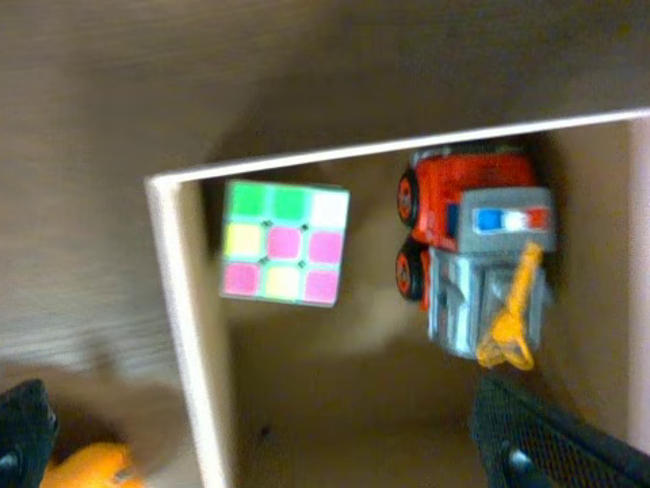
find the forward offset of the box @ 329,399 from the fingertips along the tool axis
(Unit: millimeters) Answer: That'd be 145 millimeters.
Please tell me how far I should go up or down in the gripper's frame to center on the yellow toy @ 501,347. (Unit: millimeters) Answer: Move 59 millimeters down.
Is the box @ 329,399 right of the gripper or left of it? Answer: The answer is right.
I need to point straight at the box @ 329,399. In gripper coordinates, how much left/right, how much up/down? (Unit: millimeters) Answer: It's 41 millimeters right and 146 millimeters down.
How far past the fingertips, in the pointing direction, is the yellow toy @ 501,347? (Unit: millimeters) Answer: Estimated 90 millimeters.
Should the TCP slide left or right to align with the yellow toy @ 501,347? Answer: Right!
